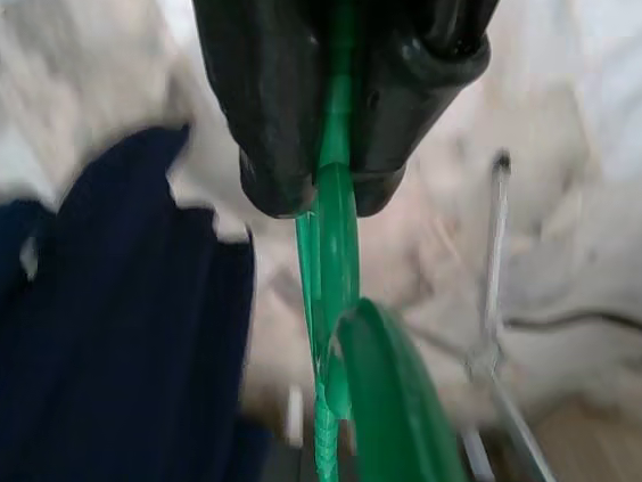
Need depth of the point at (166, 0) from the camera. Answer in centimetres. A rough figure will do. around 66 cm
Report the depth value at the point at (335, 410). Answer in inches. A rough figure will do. around 3 in
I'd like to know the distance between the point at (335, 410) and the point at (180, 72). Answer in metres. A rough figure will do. around 0.74 m
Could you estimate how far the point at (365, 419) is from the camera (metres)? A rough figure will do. around 0.05 m
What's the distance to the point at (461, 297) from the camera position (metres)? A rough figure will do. around 1.01 m
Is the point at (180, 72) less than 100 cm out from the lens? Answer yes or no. yes
